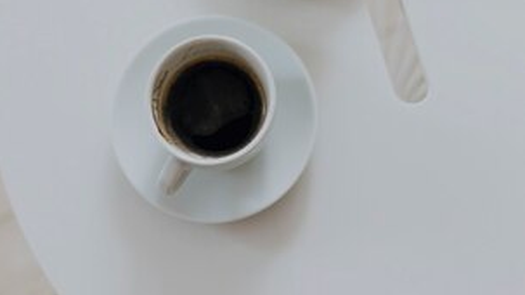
1. If you measured straight from the white saucer @ (224, 183) to the white coffee cup @ (174, 139) with a ruler, what would you get?
A. 0.08 m
B. 0.02 m
C. 0.04 m
D. 0.01 m
C.
2. Need depth of the white espresso cup @ (210, 106) from the camera.
A. 1.95 m
B. 0.87 m
C. 1.30 m
D. 0.58 m
C.
3. Work out how far the white saucer @ (224, 183) is from the camera's viewpoint.
A. 2.18 m
B. 1.30 m
B.
4. How far is the surface at (290, 193) located from the white espresso cup @ (210, 106)?
A. 0.04 m
B. 0.26 m
C. 0.14 m
D. 0.08 m
D.
5. What distance separates the white coffee cup @ (174, 139) from the camera?
A. 1.30 m
B. 2.55 m
A.
